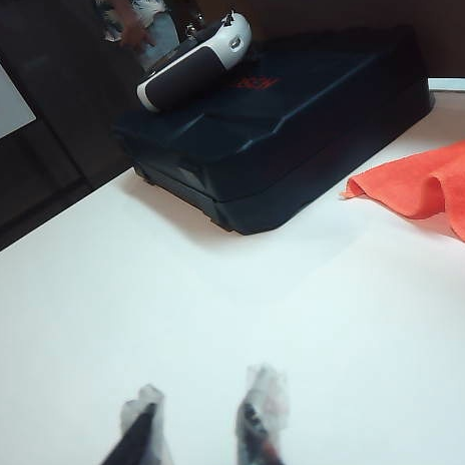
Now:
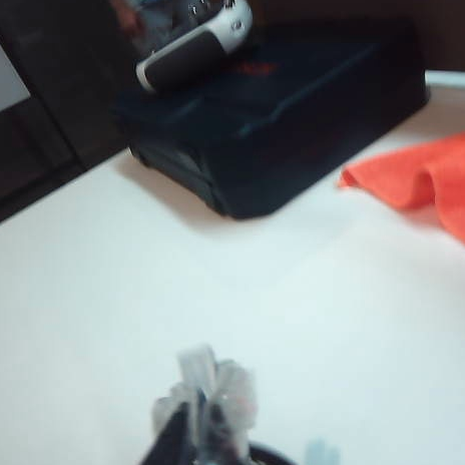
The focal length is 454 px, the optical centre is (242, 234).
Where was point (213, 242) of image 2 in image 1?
[220, 257]
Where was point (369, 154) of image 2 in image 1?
[374, 163]
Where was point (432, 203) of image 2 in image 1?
[442, 210]
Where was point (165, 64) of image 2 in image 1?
[166, 82]
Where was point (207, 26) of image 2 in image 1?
[207, 44]
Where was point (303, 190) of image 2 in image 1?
[308, 202]
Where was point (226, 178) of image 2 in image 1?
[231, 193]
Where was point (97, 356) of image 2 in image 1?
[104, 379]
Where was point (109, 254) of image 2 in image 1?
[115, 273]
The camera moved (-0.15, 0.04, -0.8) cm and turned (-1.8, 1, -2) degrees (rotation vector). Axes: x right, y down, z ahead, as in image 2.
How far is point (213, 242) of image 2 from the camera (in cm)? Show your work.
In image 1: (220, 257)
Lens distortion: small
Corrected for the turn = (220, 257) rotated by (1.8, -1, 2) degrees = (212, 242)
Disparity in x = 212 - 213 = -1 px, too small to triangulate
Depth by eye ≈ 45.3 cm
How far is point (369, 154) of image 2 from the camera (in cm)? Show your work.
In image 1: (374, 163)
Lens distortion: small
Corrected for the turn = (374, 163) rotated by (1.8, -1, 2) degrees = (369, 153)
Disparity in y = 153 - 154 = -1 px, too small to triangulate
Depth by eye ≈ 47.2 cm
